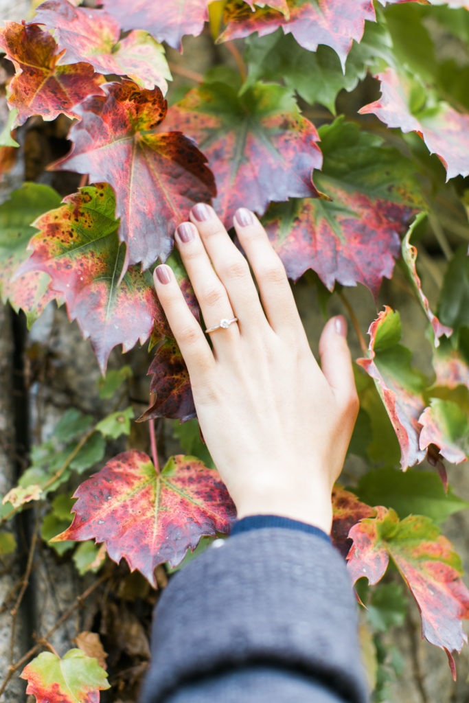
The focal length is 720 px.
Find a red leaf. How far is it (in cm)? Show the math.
Pixel: (139, 166)
Edge pixels: (106, 86), (172, 247)
Span in pixels = √((172 - 106)² + (247 - 86)²) = 174 px
True span ≈ 10.9 cm
Distance = focal length × true span / span in pixels = 720 × 10.9 / 174 = 45.1 cm
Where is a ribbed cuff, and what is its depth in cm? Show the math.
Pixel: (275, 523)
Edge pixels: (235, 522), (329, 535)
Span in pixels = √((329 - 235)² + (535 - 522)²) = 95 px
True span ≈ 5.2 cm
Distance = focal length × true span / span in pixels = 720 × 5.2 / 95 = 39.4 cm
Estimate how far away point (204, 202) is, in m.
0.48
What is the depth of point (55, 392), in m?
0.62
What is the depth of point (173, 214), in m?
0.47
